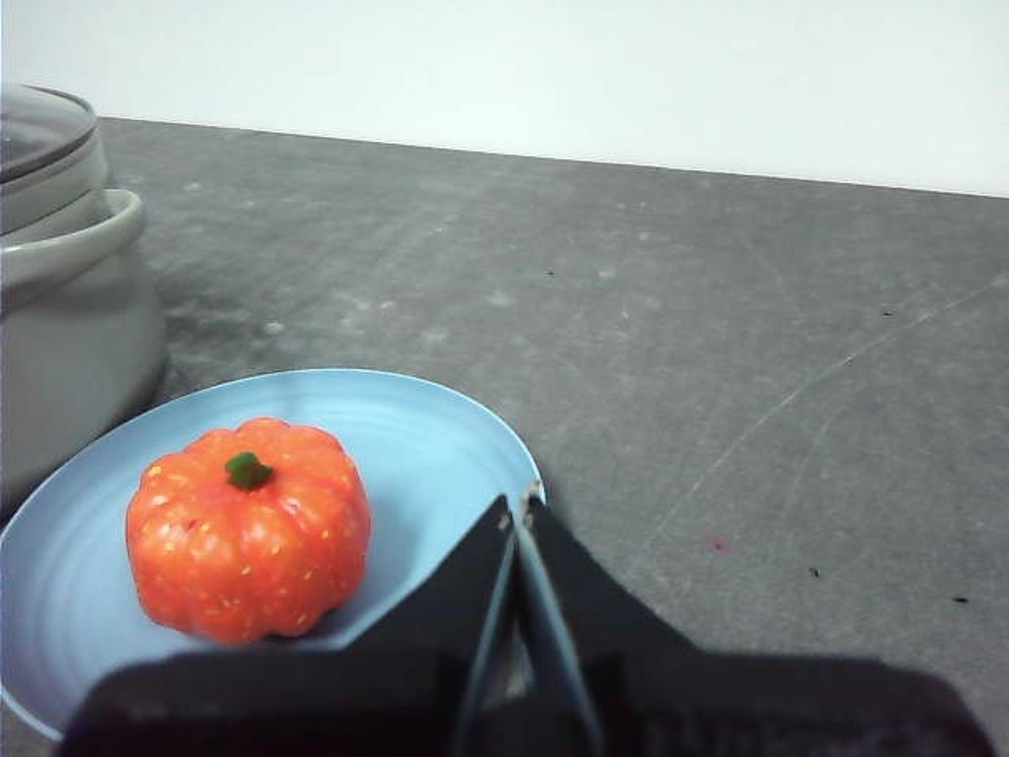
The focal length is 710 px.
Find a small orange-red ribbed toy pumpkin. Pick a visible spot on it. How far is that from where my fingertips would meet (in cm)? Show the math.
Where the fingertips would meet: pixel (516, 513), depth ~ 13.4 cm
Small orange-red ribbed toy pumpkin: pixel (249, 529), depth ~ 22.3 cm
Ahead = object depth - fingertip depth = 22.3 - 13.4 = 8.9 cm
Right of the fingertips ~ -8.4 cm
Down from the fingertips ~ 2.2 cm
Total distance = sqrt(ahead**2 + right**2 + down**2) = sqrt(8.9**2 + (-8.4)**2 + 2.2**2) = 12.4 cm
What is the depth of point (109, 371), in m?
0.304
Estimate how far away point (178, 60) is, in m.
0.822
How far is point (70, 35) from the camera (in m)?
0.839
